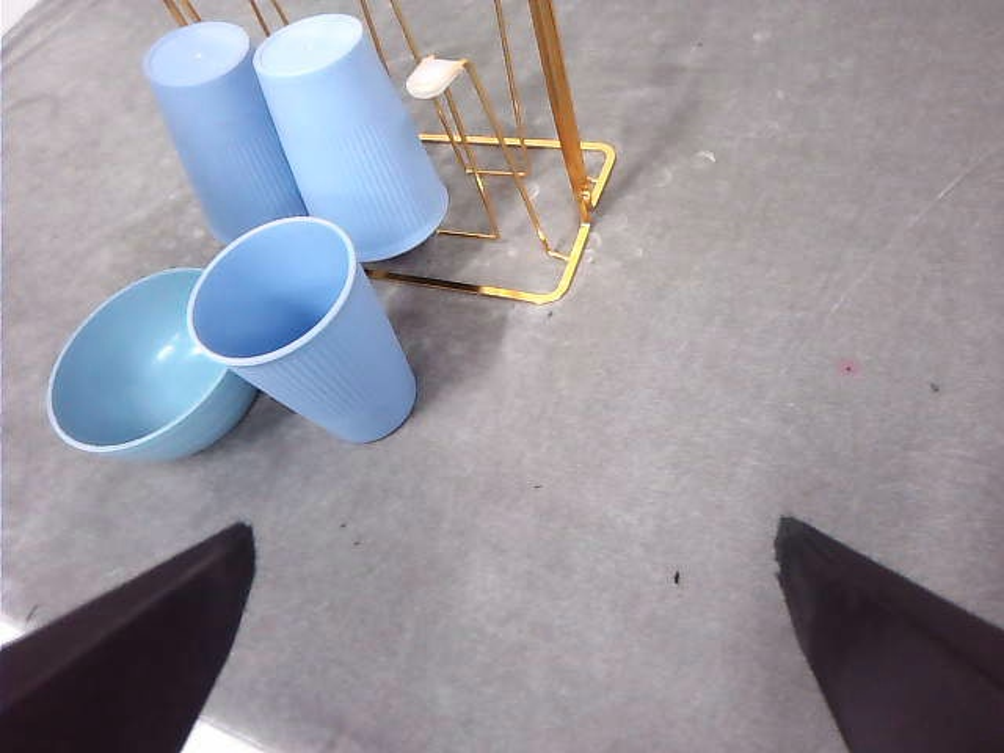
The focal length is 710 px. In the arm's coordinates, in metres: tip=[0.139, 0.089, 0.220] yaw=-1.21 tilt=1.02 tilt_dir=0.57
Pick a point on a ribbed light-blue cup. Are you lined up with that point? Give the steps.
Ribbed light-blue cup: pixel (364, 171)
Where the gripper would land if lowered vertically: (672, 734)
Error right in the picture ≈ -0.114 m
Error up in the picture ≈ 0.251 m
Picture right, in the arm's axes = (cos(yaw), sin(yaw)) = (cos(-1.21), sin(-1.21)) = (0.353, -0.936)
Picture up, in the arm's axes = (-sin(yaw), cos(yaw)) = (0.936, 0.353)
Move = error right × picture right + error up × picture up = -0.114 × (0.353, -0.936) + 0.251 × (0.936, 0.353) = (0.195, 0.195) m
Goal = tip + move = (0.139, 0.089) + (0.195, 0.195) = (0.334, 0.284) m
Length of the move = √(0.195² + 0.195²) = 0.276 m
Lined up (within 0.02 m)? 0.276 ≥ 0.02, so no
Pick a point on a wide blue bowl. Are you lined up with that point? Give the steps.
Wide blue bowl: pixel (137, 392)
Where the gripper would land if lowered vertically: (672, 734)
Error right in the picture ≈ -0.292 m
Error up in the picture ≈ 0.191 m
Picture right, in the arm's axes = (cos(yaw), sin(yaw)) = (cos(-1.21), sin(-1.21)) = (0.353, -0.936)
Picture up, in the arm's axes = (-sin(yaw), cos(yaw)) = (0.936, 0.353)
Move = error right × picture right + error up × picture up = -0.292 × (0.353, -0.936) + 0.191 × (0.936, 0.353) = (0.076, 0.341) m
Goal = tip + move = (0.139, 0.089) + (0.076, 0.341) = (0.215, 0.430) m
Length of the move = √(0.076² + 0.341²) = 0.349 m
Lined up (within 0.02 m)? 0.349 ≥ 0.02, so no
